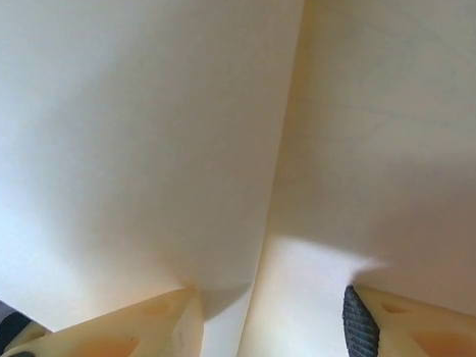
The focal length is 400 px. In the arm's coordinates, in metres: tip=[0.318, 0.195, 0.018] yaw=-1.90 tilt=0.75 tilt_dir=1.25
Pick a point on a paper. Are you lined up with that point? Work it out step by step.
Paper: at (150, 61)
Spot straight below the gripper: (307, 279)
Gap right in the image ~ -0.019 m
Gap up in the image ~ 0.057 m
Image right, in the arm's axes = (cos(yaw), sin(yaw)) = (cos(-1.90), sin(-1.90)) = (-0.323, -0.946)
Image up, in the arm's axes = (-sin(yaw), cos(yaw)) = (0.946, -0.323)
Move = gap right * image right + gap up * image up = -0.019 * (-0.323, -0.946) + 0.057 * (0.946, -0.323) = (0.060, 0.000) m
New position = tip + move = (0.318, 0.195) + (0.060, 0.000) = (0.378, 0.195) m
Length of the move = sqrt(0.060**2 + 0.000**2) = 0.060 m
Lined up (within 0.02 m)? 0.060 >= 0.02, so no
